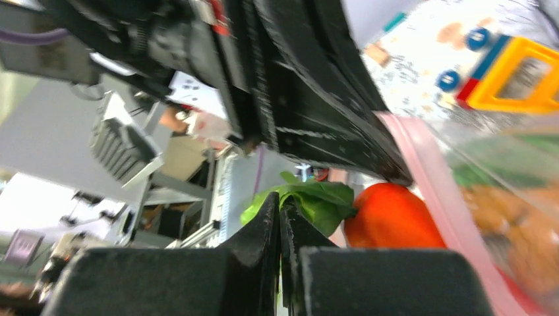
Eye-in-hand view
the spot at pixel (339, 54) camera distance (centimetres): 13.4
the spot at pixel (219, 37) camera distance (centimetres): 12.6
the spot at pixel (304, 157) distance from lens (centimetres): 17.1
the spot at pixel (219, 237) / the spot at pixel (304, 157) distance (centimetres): 74.8
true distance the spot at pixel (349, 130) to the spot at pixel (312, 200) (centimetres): 4.0
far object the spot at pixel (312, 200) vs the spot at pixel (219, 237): spot at pixel (219, 237)
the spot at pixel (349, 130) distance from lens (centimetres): 14.5
